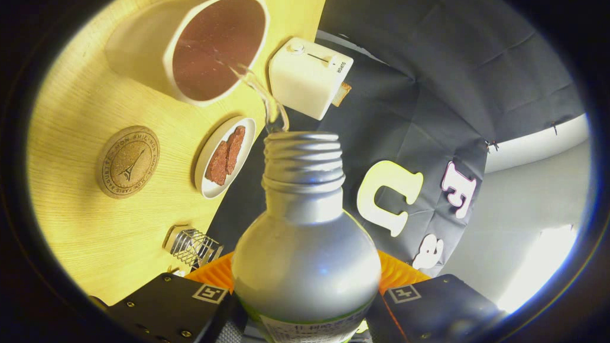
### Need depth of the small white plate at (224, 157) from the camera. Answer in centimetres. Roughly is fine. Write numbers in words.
Thirty-seven centimetres

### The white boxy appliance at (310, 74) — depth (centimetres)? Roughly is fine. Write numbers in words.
Thirty-three centimetres

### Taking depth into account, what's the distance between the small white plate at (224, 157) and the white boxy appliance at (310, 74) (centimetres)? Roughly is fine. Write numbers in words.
Twenty-six centimetres

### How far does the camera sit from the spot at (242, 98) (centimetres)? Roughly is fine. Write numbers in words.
Thirty-five centimetres

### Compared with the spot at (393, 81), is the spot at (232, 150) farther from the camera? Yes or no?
No

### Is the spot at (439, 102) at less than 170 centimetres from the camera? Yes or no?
Yes

